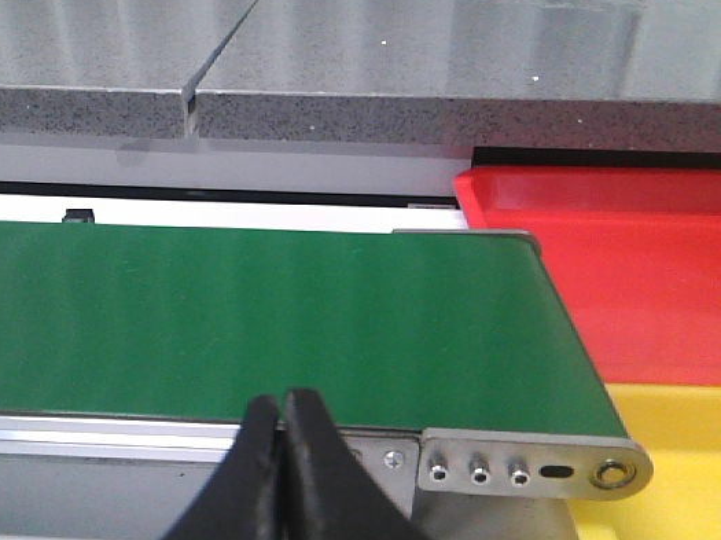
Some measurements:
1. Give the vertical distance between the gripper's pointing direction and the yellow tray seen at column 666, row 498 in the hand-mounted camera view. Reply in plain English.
Move 13.4 cm down.
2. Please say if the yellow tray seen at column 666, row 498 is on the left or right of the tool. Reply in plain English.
right
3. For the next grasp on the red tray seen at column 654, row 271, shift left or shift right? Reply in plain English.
Right, that's it.
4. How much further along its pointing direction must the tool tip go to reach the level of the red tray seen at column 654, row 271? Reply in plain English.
33.9 cm or so.
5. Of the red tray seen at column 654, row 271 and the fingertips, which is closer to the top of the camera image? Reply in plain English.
The red tray seen at column 654, row 271 is nearer the top of the camera image than the fingertips.
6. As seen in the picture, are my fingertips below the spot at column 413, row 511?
No.
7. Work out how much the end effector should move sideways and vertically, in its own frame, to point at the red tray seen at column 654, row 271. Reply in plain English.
Go 25.3 cm right and 9.9 cm down.
